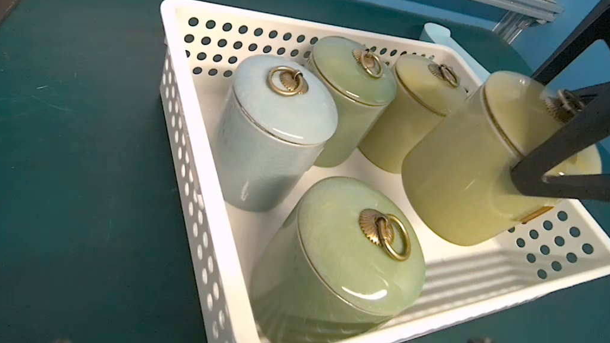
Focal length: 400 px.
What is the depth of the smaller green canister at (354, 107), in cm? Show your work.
Real span: about 8.4 cm
Edge pixels: (350, 40), (357, 146)
Span in the image = sqrt((357 - 350)^2 + (146 - 40)^2) = 106 px
Distance = focal length * real span / span in the image = 400 * 8.4 / 106 = 31.7 cm
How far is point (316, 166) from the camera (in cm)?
35.6
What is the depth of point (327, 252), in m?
0.200
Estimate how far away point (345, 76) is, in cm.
30.9
